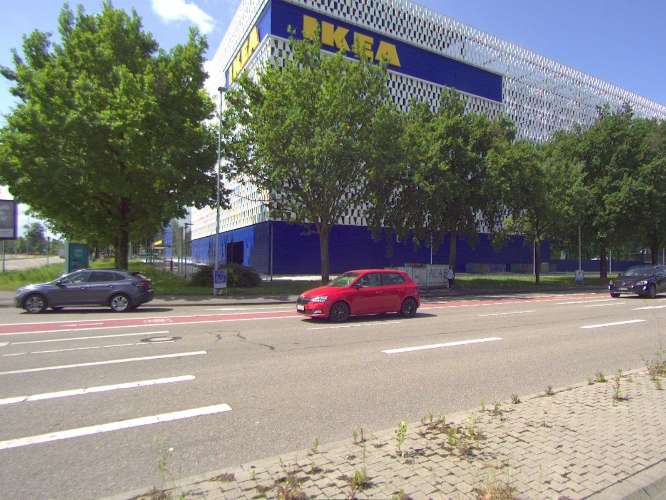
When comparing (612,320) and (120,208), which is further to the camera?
(120,208)

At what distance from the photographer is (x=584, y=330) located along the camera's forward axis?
344 inches

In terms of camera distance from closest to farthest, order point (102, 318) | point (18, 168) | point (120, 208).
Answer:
point (102, 318)
point (18, 168)
point (120, 208)

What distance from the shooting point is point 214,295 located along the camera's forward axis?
1948 centimetres

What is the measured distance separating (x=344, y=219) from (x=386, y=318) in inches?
1187

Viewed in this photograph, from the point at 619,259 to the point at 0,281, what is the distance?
78.0 meters

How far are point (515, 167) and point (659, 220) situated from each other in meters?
20.5

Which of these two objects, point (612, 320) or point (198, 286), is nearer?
point (612, 320)

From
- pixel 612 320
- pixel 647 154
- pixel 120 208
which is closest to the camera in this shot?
pixel 612 320

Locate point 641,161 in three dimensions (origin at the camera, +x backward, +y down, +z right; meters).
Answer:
(-35.39, -7.56, 27.57)

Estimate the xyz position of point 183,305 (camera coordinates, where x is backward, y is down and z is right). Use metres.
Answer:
(-16.23, 2.07, -5.79)

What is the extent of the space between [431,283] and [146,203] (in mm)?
17923

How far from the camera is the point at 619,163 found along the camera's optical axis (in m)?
37.0

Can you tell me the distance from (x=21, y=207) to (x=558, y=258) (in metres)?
61.5

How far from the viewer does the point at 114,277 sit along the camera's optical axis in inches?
586

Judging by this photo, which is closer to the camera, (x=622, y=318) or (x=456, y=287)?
(x=622, y=318)

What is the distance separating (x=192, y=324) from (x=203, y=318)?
1.36m

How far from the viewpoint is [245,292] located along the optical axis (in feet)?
67.8

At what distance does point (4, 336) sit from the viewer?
9090 millimetres

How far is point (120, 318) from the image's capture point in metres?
11.9

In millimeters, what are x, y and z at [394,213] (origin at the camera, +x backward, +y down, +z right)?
(-24592, -2142, 3710)

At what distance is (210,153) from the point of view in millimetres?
23315

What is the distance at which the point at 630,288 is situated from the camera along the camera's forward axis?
20.1 metres
